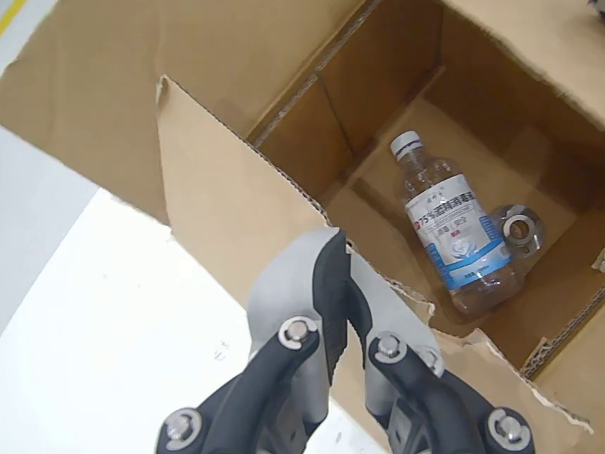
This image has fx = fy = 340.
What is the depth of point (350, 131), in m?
0.330
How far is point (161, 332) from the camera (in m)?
0.407
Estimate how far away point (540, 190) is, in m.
0.340
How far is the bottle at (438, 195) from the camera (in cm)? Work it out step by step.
Actual span ≈ 18.1 cm
Edges: (405, 132), (496, 304)
Span in pixels = sqrt((496 - 405)^2 + (304 - 132)^2) = 195 px
Distance = focal length * actual span / span in pixels = 340 * 18.1 / 195 = 31.6 cm
